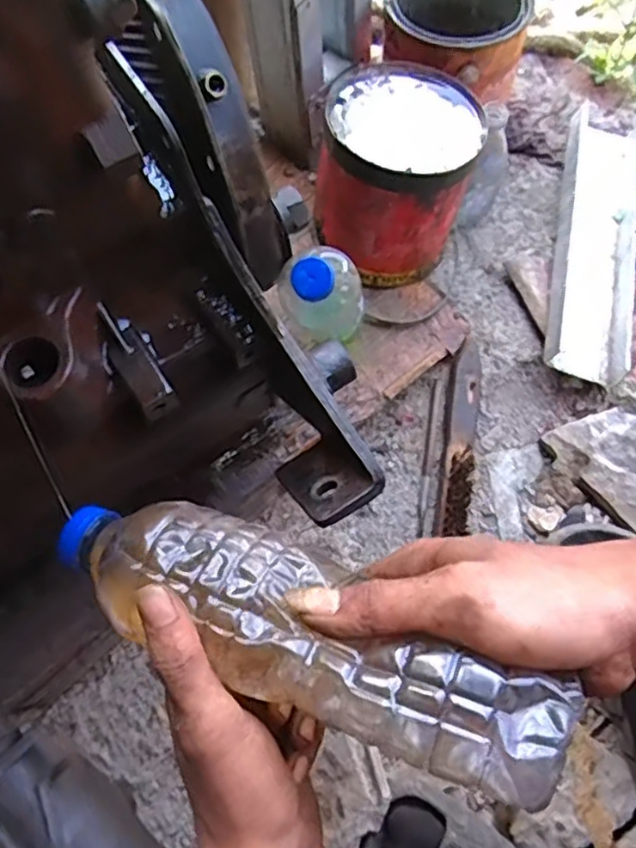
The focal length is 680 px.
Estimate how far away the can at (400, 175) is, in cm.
69.8
